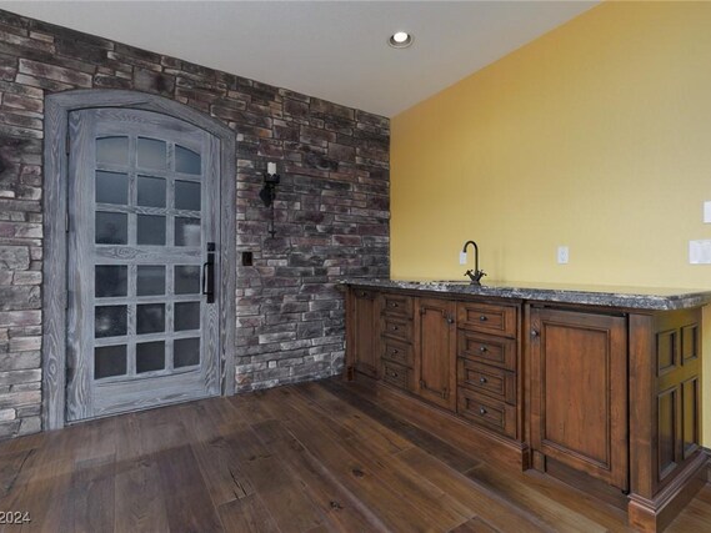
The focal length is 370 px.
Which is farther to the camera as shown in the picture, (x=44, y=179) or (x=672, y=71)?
(x=44, y=179)

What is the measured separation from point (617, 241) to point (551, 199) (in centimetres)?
51

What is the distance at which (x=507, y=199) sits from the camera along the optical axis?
285 cm

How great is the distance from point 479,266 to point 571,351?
1.32 metres

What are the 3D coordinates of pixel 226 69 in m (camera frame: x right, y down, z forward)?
(-1.06, -1.63, 3.11)

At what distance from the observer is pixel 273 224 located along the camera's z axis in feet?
11.0

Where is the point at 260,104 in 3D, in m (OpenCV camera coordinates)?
(-0.84, -1.44, 3.33)

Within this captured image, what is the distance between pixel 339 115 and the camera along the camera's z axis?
3.78 metres

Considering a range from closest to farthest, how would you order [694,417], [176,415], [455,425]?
[694,417] → [455,425] → [176,415]

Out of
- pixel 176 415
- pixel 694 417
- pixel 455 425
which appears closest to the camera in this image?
pixel 694 417

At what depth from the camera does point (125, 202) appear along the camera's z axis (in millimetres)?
2814

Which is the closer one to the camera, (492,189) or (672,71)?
(672,71)

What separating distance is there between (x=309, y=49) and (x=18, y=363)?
293cm

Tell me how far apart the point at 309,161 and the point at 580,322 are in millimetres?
2679

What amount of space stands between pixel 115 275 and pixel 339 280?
6.05ft

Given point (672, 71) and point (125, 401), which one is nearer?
point (672, 71)

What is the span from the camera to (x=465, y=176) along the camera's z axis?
3.22 meters

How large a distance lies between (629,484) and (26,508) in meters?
2.70

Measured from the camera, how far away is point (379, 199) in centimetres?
407

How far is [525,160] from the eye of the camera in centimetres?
272

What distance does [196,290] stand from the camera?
309 cm

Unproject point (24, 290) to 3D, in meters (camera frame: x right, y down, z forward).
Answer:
(-2.14, 0.15, 2.45)

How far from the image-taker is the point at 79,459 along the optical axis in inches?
85.0
